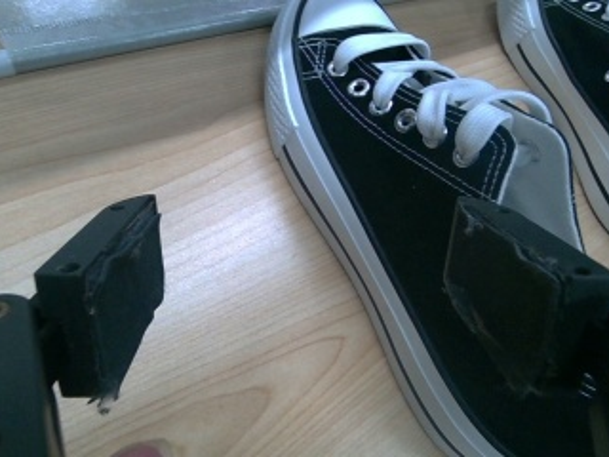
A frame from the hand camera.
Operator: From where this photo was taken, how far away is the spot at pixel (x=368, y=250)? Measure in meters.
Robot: Approximately 0.180 m
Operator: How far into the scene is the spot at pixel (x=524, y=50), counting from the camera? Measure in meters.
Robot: Approximately 0.315 m
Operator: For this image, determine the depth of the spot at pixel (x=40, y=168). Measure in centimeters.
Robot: Approximately 17.1 cm
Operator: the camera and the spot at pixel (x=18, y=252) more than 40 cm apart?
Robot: Nope
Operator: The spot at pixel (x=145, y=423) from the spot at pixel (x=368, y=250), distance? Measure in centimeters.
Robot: Approximately 11.0 cm
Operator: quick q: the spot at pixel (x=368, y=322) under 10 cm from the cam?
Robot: Nope
